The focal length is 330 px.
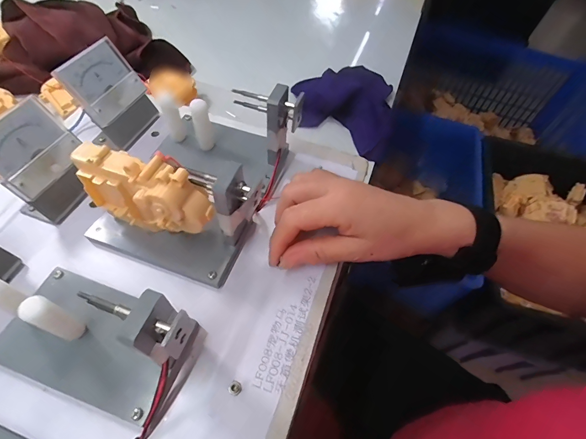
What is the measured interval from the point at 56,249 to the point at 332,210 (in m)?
0.231

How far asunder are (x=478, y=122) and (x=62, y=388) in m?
1.802

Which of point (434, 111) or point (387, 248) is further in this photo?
point (434, 111)

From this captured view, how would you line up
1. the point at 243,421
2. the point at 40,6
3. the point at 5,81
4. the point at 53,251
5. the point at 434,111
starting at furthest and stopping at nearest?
the point at 434,111 → the point at 40,6 → the point at 5,81 → the point at 53,251 → the point at 243,421

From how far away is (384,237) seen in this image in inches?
9.88

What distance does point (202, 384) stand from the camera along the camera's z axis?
222 millimetres

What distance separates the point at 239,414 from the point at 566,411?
0.217 metres

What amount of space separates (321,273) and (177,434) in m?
0.147

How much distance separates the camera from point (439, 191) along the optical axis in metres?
1.052

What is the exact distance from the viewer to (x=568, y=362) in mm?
818

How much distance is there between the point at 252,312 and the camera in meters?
0.251

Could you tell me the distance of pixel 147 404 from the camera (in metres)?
0.205

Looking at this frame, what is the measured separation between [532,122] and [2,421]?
1927 mm

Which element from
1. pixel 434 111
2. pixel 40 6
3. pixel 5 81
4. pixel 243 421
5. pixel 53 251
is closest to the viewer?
pixel 243 421

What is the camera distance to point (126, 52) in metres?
0.485

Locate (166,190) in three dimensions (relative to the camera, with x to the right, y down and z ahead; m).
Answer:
(-0.083, -0.019, 0.213)

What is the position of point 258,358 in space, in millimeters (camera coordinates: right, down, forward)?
(-25, 99, 232)

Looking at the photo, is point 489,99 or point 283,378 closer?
point 283,378

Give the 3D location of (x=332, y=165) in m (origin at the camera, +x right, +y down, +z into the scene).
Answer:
(0.041, -0.057, 0.344)

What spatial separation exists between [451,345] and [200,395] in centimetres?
82.9

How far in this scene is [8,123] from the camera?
0.248 m

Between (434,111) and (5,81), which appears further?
(434,111)

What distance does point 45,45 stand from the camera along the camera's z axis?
1.451ft
